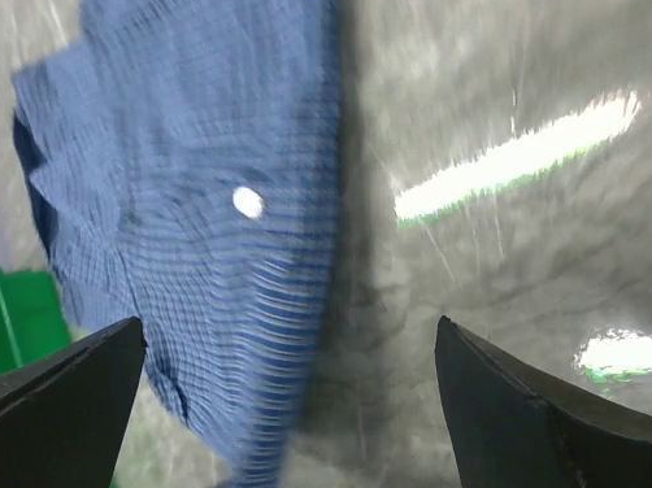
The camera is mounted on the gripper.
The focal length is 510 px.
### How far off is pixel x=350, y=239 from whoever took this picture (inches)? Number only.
9.4

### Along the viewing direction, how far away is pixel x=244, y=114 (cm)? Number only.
24.6

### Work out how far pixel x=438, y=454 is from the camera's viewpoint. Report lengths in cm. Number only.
22.2

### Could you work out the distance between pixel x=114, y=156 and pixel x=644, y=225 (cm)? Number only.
31.1

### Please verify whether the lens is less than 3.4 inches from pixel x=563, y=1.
no

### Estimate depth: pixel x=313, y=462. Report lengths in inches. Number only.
11.4

